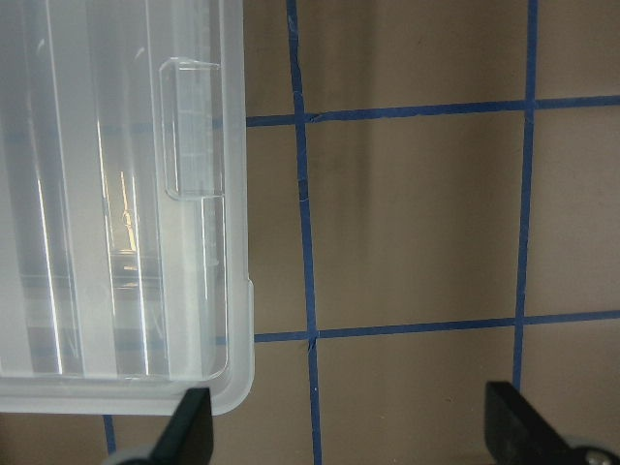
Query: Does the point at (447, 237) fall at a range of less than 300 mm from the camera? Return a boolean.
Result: False
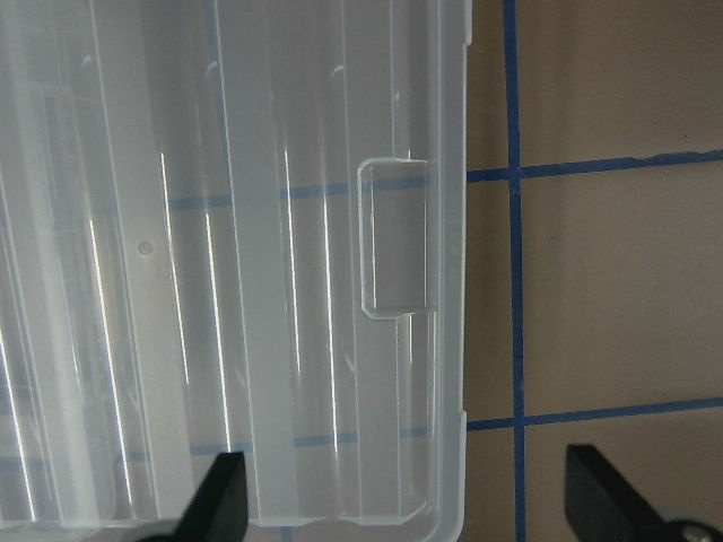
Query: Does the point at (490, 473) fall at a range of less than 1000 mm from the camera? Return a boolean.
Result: True
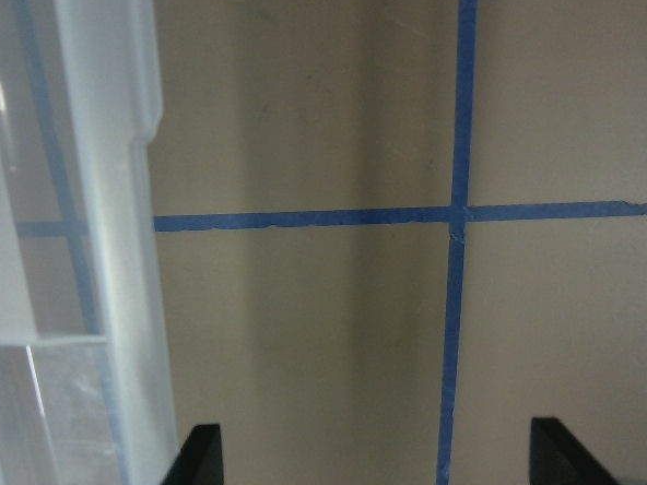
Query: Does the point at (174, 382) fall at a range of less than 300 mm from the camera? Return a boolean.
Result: False
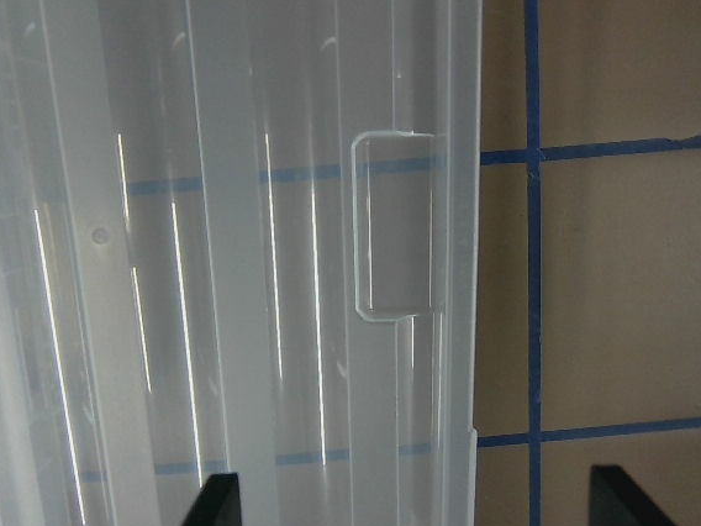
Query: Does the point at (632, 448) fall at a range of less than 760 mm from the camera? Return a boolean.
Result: True
